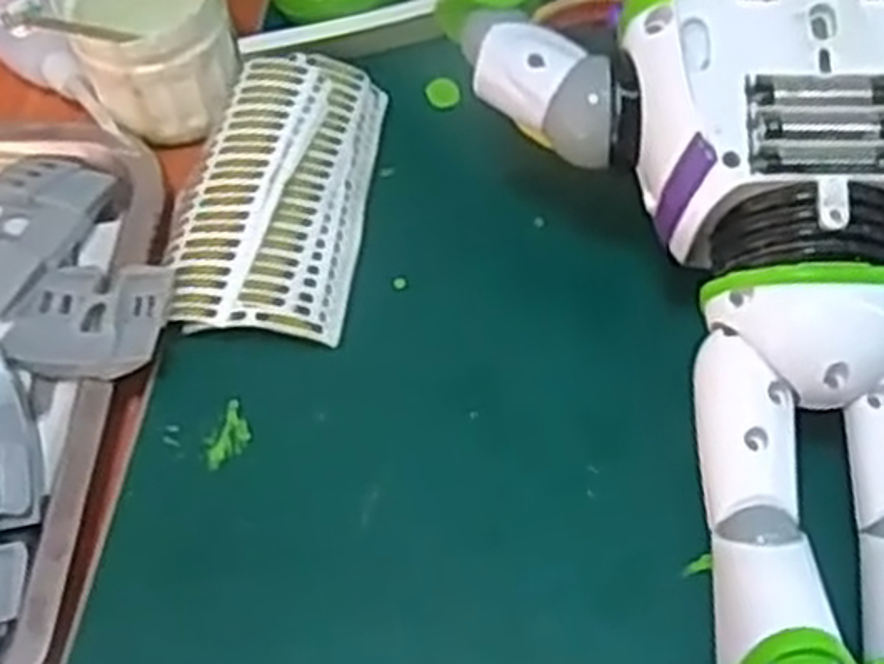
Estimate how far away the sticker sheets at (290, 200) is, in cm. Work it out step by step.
Endpoints: (298, 53), (248, 330)
Physical span ≈ 10.9 cm
Span in the image = √((298 − 248)² + (330 − 53)²) = 281 px
Focal length ≈ 1200 px
Distance from the camera = focal length × physical span / span in the image = 1200 × 10.9 / 281 = 46.5 cm
